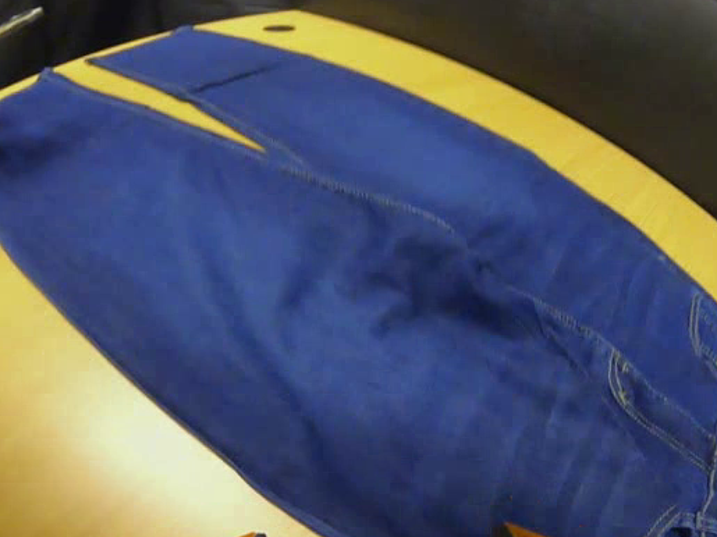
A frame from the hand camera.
Between the surface at <230, 315> and the surface at <325, 413>, the nearer to the camera turns out to be the surface at <325, 413>.
Between the surface at <142, 110> and the surface at <642, 308>, the nearer to the camera turns out to be the surface at <642, 308>.
Between the surface at <123, 413> and the surface at <688, 394>, the nearer to the camera turns out to be the surface at <123, 413>.
The range from the camera to the surface at <380, 233> is 28.6 cm.
Between the surface at <123, 413> and the surface at <642, 308>, the distance is 34.2 cm.
